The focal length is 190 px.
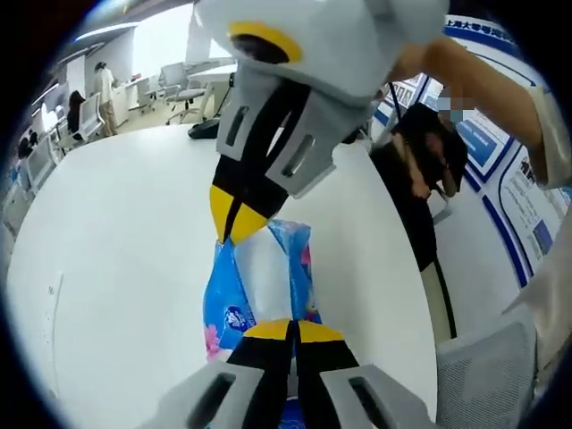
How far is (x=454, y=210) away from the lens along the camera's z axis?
1.134m

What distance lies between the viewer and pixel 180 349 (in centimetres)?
13.2

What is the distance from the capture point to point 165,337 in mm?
134

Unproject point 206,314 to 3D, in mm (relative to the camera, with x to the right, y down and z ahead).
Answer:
(-68, 62, 123)

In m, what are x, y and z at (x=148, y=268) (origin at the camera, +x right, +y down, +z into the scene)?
(-0.171, 0.041, 0.169)

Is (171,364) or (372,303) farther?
(372,303)

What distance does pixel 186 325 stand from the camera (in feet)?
0.485

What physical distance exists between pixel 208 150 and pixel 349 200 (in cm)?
28.1

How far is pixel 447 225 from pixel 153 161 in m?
1.835

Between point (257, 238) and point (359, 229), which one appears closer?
point (257, 238)

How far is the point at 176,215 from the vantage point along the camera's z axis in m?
0.218

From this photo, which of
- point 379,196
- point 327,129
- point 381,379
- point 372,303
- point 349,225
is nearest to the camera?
point 381,379

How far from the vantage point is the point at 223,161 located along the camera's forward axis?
0.355 ft

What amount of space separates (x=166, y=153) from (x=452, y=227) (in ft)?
5.882

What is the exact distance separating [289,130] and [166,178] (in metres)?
0.268

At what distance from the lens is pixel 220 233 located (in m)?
0.137

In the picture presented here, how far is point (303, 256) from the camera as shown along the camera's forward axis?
0.148 meters
